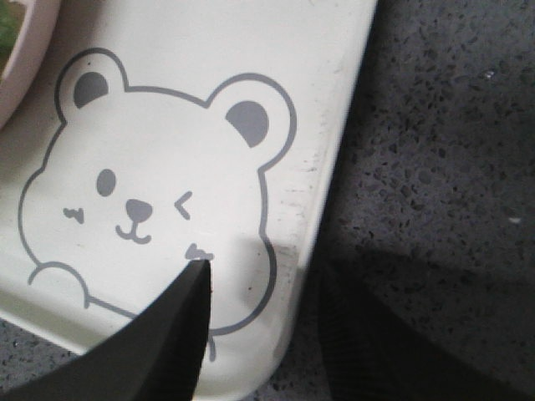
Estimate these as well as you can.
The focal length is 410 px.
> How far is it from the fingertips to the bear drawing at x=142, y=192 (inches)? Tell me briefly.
Roughly 2.2 inches.
